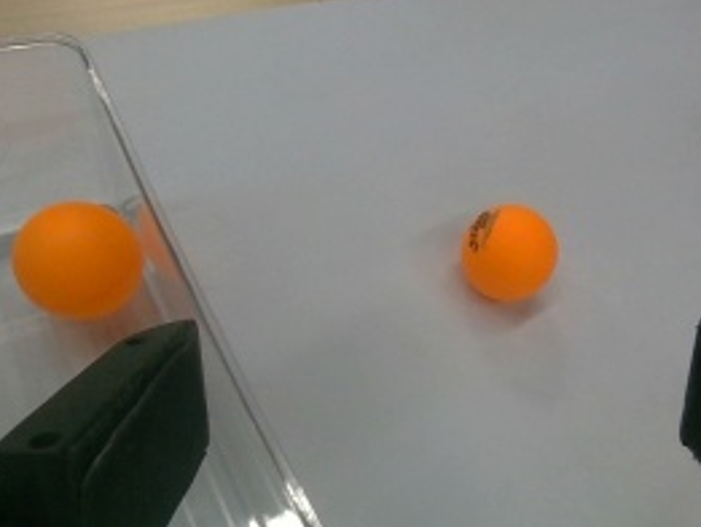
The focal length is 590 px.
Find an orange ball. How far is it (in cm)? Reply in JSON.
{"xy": [76, 251], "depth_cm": 18.4}
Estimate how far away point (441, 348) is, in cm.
23.8
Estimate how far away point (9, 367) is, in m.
0.199
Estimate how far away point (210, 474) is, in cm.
19.3
